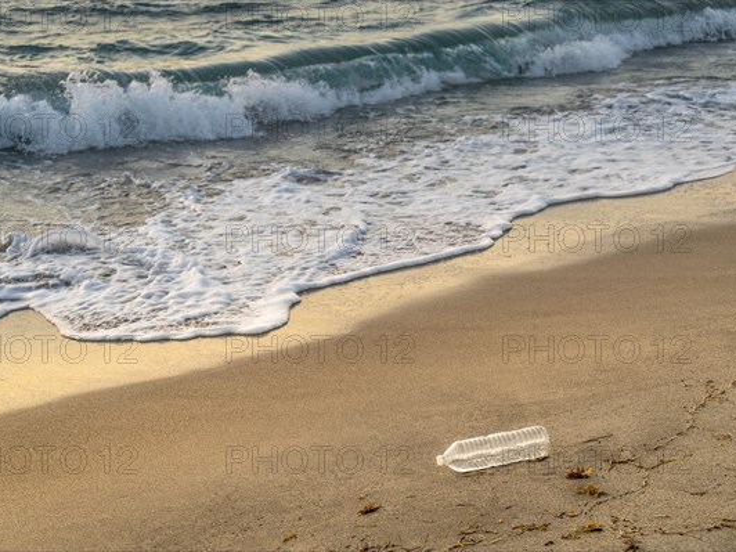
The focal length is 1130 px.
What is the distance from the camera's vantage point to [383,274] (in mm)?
7341

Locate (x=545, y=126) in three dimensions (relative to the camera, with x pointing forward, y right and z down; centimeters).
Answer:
(1129, 177, -149)

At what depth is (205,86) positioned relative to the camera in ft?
41.4

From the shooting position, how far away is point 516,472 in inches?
182

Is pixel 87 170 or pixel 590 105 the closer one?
pixel 87 170

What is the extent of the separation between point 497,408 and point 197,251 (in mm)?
3124

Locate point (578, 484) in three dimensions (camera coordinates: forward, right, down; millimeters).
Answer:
(4513, 841, 832)

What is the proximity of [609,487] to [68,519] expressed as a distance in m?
2.15

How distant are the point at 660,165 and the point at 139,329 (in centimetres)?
517

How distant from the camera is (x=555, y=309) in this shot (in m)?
6.65

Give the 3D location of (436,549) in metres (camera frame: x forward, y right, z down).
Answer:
(4.15, 0.25, 1.00)

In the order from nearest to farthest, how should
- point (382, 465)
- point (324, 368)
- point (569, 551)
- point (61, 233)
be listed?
point (569, 551) → point (382, 465) → point (324, 368) → point (61, 233)

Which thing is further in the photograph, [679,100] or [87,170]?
[679,100]

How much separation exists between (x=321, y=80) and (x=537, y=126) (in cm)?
306

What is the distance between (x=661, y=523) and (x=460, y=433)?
1.11 meters

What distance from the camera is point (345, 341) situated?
6242mm

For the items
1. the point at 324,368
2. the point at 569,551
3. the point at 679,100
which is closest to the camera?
the point at 569,551

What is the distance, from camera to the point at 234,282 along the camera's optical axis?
23.5 ft

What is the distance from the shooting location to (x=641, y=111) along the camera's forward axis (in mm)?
11815

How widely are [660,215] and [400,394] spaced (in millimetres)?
3682

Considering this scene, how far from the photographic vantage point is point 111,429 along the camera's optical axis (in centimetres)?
524

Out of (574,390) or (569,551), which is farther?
(574,390)

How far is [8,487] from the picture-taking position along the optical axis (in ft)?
15.5
